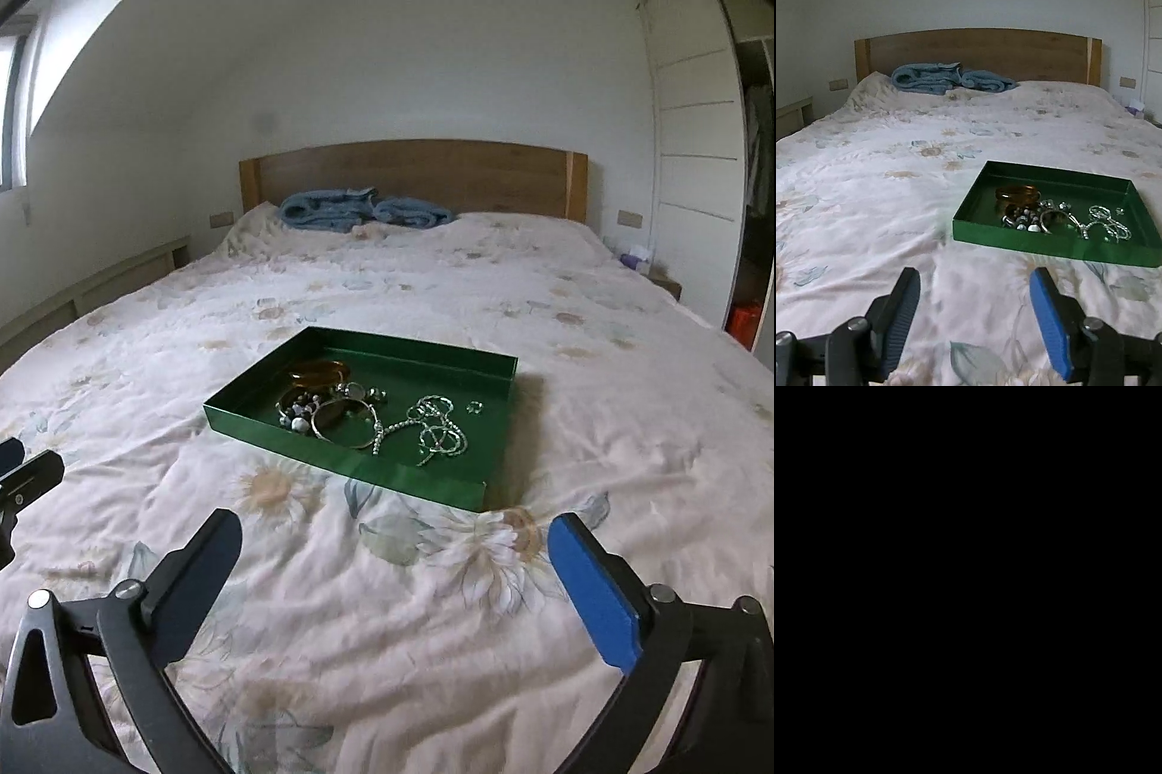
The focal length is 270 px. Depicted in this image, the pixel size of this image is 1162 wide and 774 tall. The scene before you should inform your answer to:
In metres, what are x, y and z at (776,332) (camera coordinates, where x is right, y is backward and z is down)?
(-0.222, -0.212, 0.155)

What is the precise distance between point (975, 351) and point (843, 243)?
0.243 m

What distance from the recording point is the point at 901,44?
1.648 m

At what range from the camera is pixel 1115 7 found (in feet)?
4.941

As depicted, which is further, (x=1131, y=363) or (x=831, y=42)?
(x=831, y=42)

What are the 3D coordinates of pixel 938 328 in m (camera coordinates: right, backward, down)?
(-0.031, -0.238, 0.134)

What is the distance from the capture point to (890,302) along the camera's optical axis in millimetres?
86

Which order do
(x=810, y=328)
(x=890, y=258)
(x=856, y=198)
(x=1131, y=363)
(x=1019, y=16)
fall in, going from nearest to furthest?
(x=1131, y=363), (x=810, y=328), (x=890, y=258), (x=856, y=198), (x=1019, y=16)

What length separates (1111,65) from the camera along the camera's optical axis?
175.8 cm

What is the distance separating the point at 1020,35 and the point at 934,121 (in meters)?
1.148

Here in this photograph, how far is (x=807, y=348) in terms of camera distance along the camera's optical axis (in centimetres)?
6.2

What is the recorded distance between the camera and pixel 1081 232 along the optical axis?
36.5 centimetres

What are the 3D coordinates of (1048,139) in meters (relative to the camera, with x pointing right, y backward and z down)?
(0.239, -0.770, -0.165)

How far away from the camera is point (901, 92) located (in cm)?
145.0

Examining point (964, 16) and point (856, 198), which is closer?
point (856, 198)

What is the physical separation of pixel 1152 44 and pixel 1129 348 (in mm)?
2453

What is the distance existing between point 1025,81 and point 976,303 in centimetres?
178.2

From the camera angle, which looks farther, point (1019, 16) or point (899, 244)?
point (1019, 16)

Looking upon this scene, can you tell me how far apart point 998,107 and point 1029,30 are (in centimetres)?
86.8

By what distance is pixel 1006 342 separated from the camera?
0.223 metres

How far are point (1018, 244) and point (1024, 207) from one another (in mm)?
100

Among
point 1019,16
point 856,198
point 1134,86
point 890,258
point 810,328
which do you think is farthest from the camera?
point 1134,86

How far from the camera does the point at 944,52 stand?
65.79 inches
